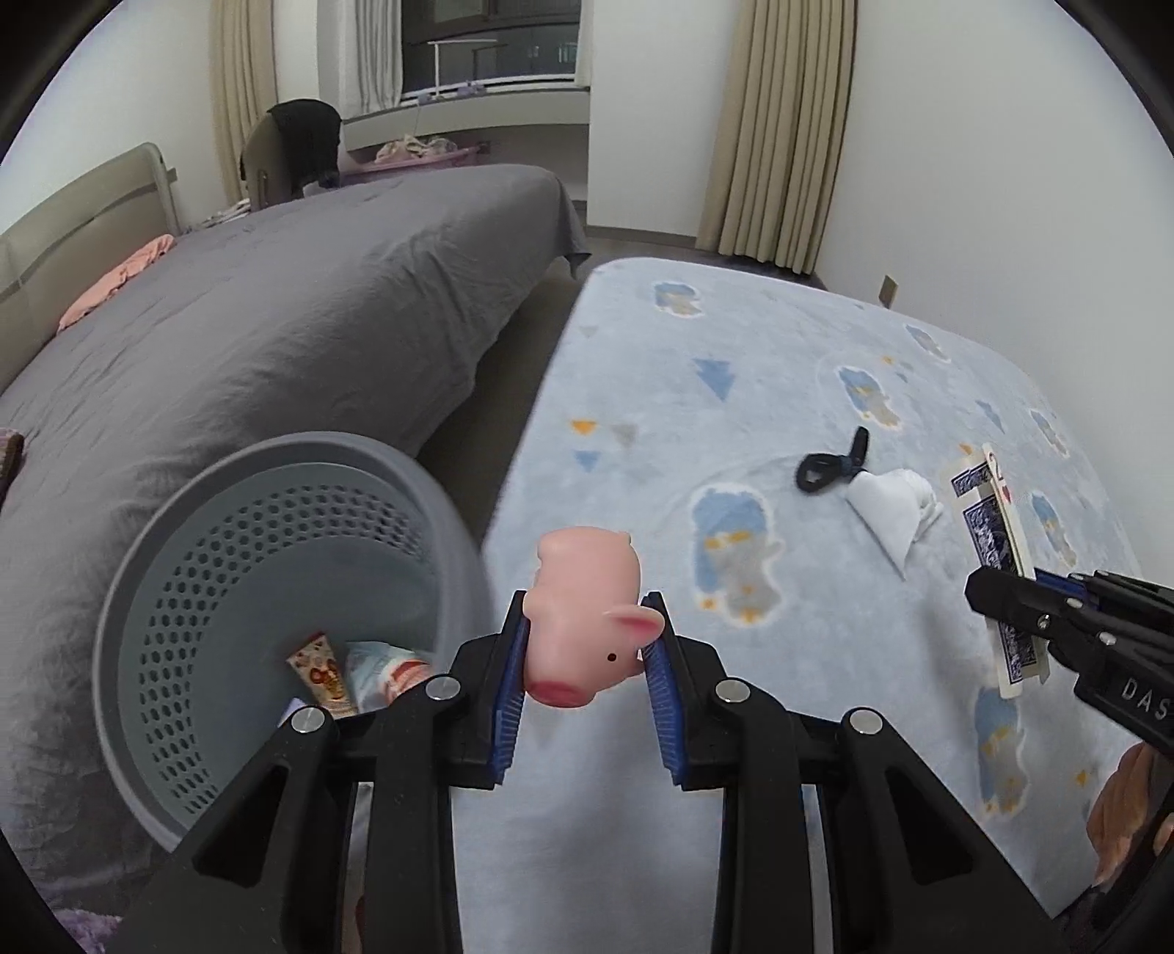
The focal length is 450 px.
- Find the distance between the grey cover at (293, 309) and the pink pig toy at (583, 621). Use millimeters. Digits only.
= 489
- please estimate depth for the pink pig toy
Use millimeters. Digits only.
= 98
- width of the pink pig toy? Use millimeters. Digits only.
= 31
